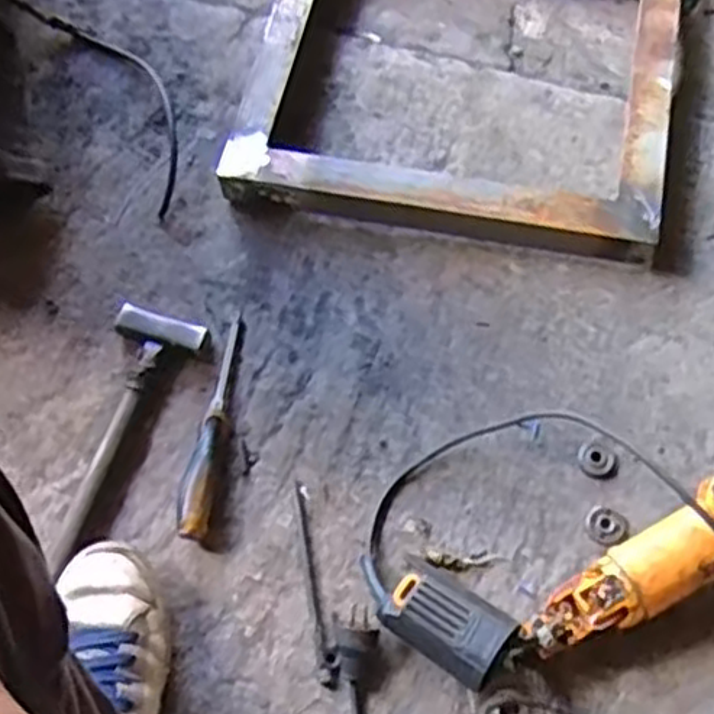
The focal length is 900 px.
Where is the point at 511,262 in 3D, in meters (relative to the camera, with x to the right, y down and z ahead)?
(0.142, -0.086, 0.826)

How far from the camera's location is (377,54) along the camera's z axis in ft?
3.076

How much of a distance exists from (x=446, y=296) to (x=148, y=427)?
0.942ft

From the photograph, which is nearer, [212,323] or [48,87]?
[212,323]

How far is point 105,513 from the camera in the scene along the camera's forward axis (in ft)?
2.431

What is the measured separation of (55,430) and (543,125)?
541 millimetres

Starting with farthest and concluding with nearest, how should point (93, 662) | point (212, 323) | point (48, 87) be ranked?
1. point (48, 87)
2. point (212, 323)
3. point (93, 662)

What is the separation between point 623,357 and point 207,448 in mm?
364

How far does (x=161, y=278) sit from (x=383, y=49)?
337 mm

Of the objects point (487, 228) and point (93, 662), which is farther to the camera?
point (487, 228)

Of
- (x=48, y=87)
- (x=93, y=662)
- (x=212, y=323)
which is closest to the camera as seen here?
(x=93, y=662)

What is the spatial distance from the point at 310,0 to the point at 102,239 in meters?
0.329

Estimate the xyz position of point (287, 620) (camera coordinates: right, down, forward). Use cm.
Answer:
(-5.5, 20.8, 71.0)

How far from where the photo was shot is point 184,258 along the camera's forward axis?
84.0 cm

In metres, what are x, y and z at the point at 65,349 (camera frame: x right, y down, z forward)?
(-0.261, -0.006, 0.815)

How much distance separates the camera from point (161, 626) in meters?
0.681

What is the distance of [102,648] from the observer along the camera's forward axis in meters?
0.641

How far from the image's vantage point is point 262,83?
2.869 ft

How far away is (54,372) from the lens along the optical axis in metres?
0.804

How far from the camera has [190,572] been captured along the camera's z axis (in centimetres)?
72.8

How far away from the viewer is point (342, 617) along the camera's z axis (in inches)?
27.82

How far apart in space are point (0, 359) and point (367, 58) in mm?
468
